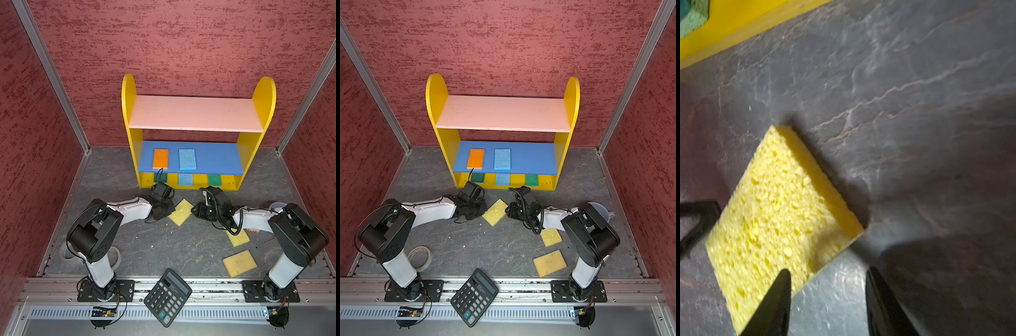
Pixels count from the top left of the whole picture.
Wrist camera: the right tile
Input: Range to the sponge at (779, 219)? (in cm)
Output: 11.4 cm.
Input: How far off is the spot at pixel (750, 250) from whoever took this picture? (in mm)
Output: 128 mm.
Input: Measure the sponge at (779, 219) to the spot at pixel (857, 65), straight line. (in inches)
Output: 3.5 in.
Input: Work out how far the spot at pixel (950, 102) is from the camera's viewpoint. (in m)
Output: 0.087 m.
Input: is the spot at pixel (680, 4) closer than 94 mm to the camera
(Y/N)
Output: N.
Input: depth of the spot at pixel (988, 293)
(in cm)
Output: 8.3 cm.
